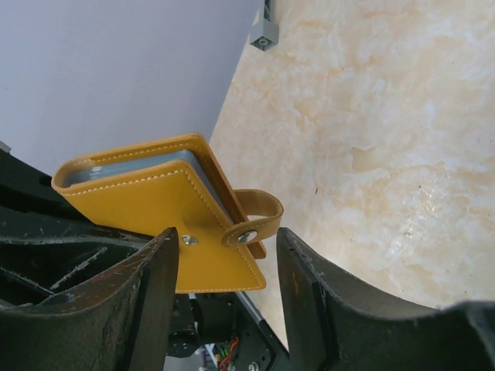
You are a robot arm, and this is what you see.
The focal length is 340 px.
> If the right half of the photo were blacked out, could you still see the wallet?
Yes.
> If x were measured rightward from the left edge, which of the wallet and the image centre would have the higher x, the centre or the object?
The centre.
